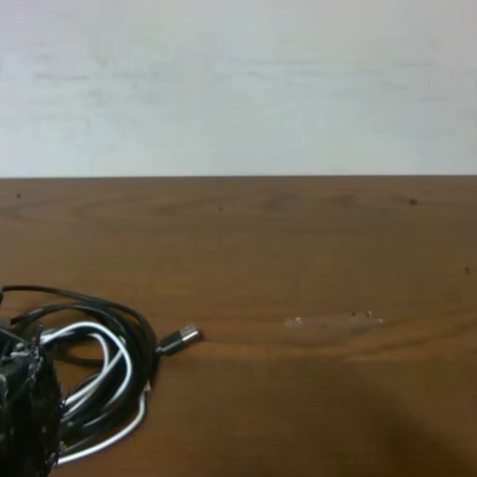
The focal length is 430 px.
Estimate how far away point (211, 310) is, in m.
0.370
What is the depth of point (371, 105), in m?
0.559
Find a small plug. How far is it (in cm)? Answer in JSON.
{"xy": [184, 337], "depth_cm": 32.9}
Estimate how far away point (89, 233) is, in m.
0.487
